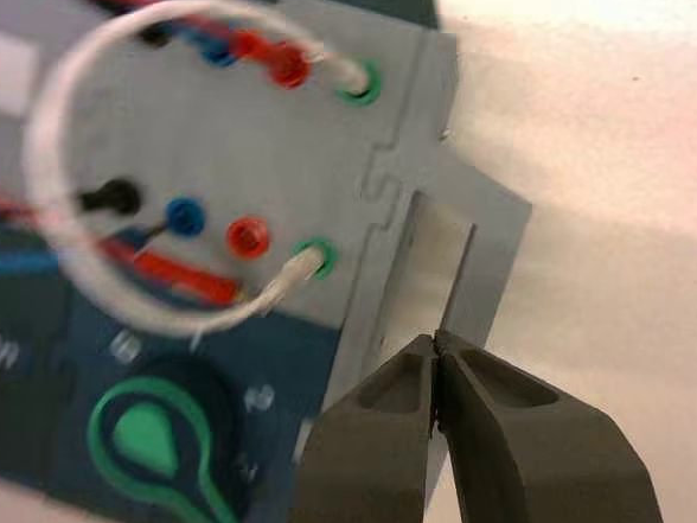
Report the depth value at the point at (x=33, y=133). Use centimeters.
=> 18.1
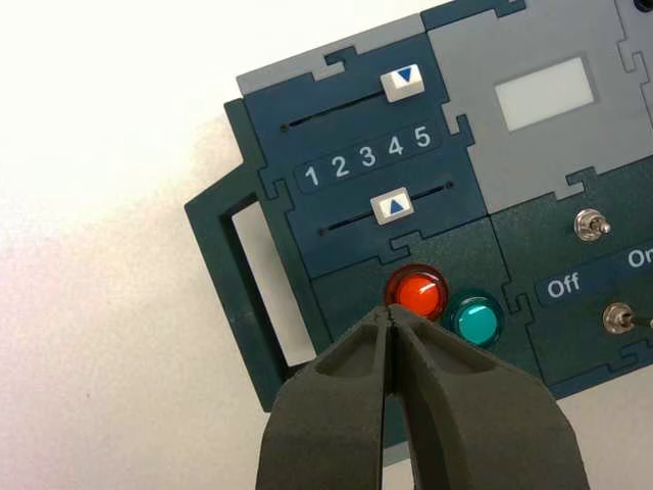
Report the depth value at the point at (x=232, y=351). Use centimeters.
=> 33.5
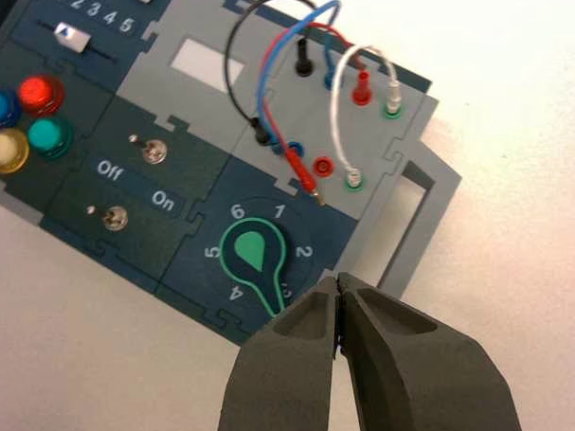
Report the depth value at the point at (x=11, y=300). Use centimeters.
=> 39.1
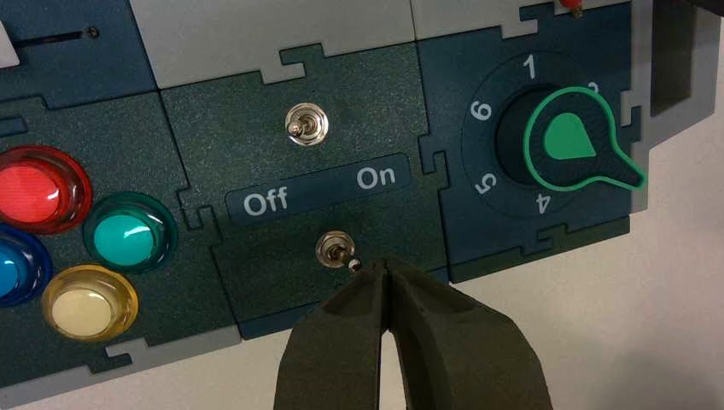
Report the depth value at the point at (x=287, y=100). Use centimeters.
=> 14.0
